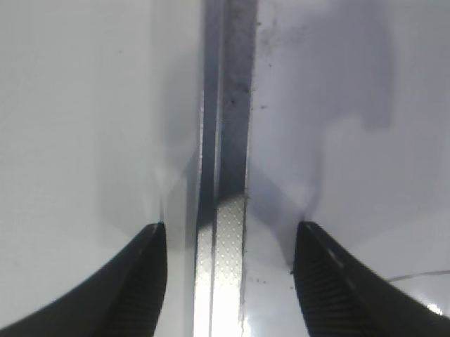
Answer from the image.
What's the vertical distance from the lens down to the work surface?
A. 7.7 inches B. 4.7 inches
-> B
